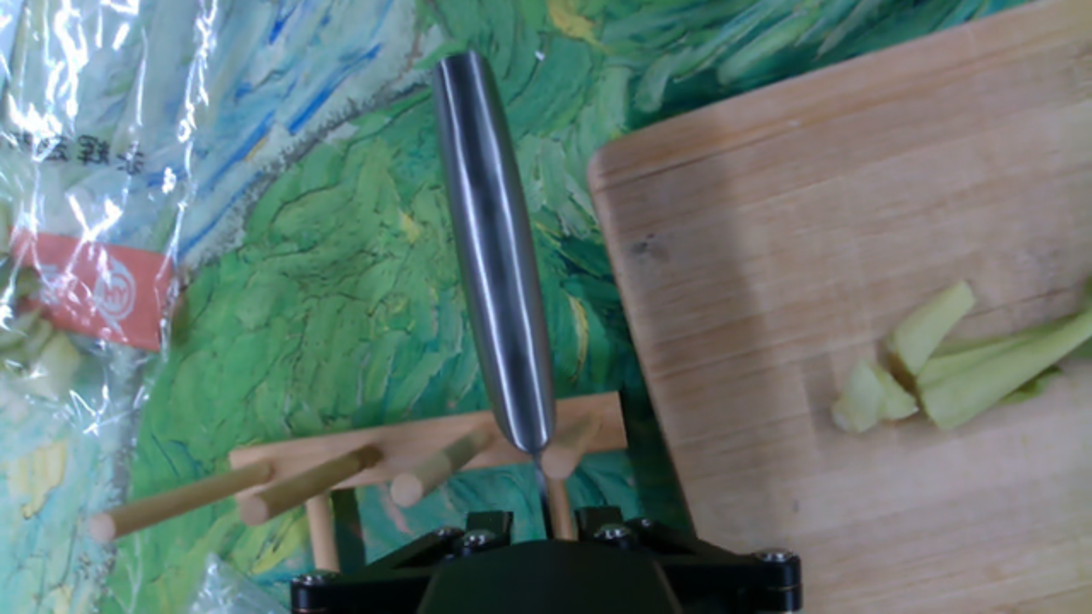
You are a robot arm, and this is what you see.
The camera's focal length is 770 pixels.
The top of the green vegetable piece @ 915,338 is 2 cm above the work surface.
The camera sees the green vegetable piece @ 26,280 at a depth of 33 cm.
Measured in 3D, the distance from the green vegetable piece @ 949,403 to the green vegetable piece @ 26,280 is 37 cm.
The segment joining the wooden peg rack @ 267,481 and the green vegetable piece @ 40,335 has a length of 12 cm.
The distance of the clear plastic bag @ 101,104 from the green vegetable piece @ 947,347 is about 35 cm.
